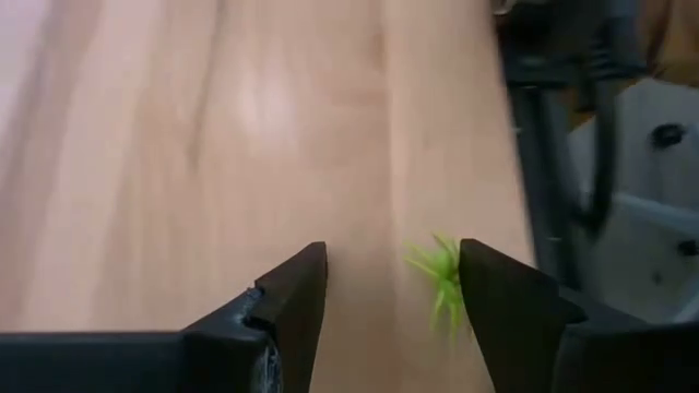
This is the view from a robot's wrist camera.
<question>lateral offset of the lime-green trinket @ <439, 281> from the gripper fingers?</question>
<answer>right by 1.6cm</answer>
<question>In this picture, how far from the camera is the lime-green trinket @ <439, 281>?</question>
<answer>about 10.8cm</answer>
